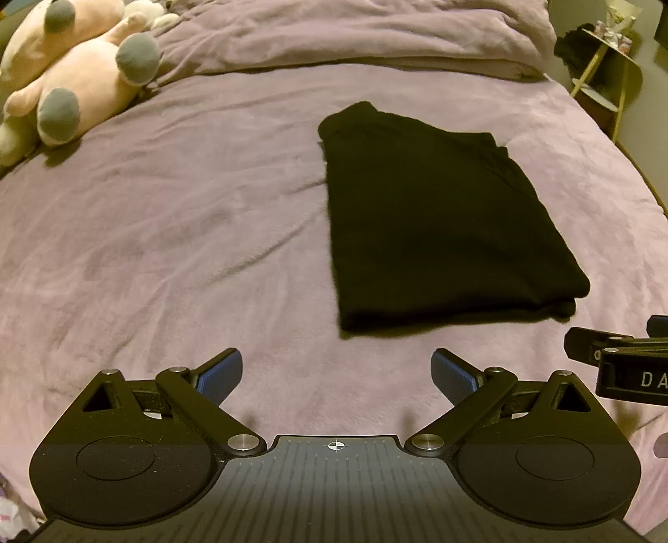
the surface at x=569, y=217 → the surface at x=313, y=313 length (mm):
321
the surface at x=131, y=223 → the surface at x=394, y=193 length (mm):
280
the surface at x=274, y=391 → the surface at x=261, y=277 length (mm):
95
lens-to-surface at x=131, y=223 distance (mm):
292
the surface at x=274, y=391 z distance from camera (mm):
199
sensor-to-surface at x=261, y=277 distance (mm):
251
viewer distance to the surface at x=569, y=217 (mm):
295
